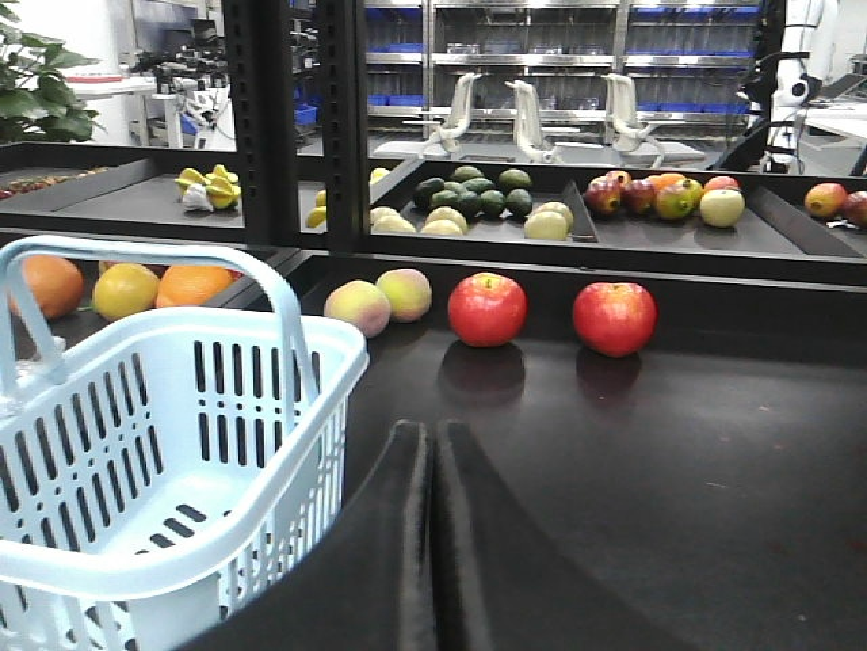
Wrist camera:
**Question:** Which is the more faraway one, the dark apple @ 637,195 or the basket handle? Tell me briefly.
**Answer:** The dark apple.

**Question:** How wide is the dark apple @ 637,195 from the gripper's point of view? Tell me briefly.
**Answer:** Close to 0.2 ft.

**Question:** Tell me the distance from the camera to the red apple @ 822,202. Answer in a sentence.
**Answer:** I'd estimate 4.7 ft.

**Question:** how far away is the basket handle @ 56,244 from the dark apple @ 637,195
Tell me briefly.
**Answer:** Straight line: 4.2 ft.

